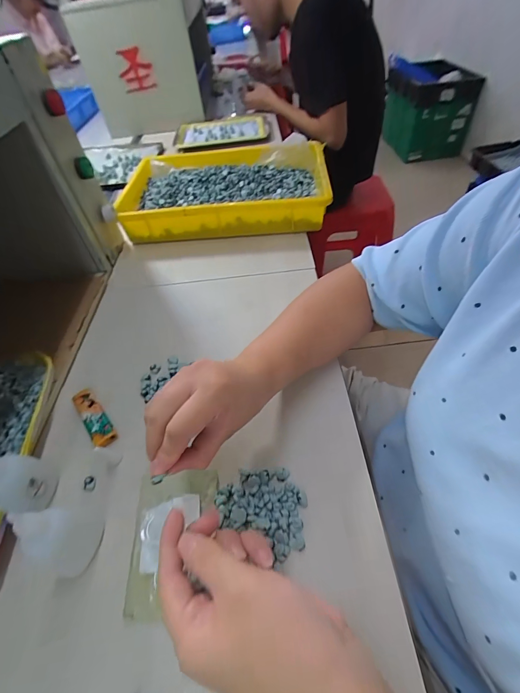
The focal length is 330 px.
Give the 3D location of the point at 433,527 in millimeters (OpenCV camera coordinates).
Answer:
(144, 151, 271)

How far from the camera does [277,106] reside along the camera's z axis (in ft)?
3.320

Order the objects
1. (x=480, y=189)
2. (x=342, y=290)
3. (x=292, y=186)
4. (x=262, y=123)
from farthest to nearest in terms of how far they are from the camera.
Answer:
1. (x=262, y=123)
2. (x=292, y=186)
3. (x=342, y=290)
4. (x=480, y=189)

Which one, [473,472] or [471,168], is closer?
[473,472]

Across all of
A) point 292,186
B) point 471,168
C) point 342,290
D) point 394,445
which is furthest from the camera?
point 471,168

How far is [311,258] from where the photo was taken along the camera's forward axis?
1.707 ft

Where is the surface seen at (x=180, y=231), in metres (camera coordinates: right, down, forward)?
(-0.139, -0.201, 0.570)

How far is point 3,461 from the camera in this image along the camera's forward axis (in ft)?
0.882

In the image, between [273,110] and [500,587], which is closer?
[500,587]

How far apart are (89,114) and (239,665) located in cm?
158.5

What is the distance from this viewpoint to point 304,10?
2.629 feet

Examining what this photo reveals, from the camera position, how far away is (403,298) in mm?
337

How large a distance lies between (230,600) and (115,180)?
2.925ft

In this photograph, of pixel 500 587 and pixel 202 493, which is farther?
pixel 202 493

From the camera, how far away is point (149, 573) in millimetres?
257

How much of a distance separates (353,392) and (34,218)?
519 millimetres

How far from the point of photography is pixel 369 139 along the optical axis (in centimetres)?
100.5

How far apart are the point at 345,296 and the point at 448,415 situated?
161 mm

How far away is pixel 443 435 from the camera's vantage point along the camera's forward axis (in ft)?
0.909

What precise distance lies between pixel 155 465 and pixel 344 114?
99.0 cm

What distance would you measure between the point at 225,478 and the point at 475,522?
20.2cm

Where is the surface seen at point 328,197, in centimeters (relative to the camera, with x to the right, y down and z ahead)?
(11.0, -23.7, 51.9)

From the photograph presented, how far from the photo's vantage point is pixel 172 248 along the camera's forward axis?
1.934 ft
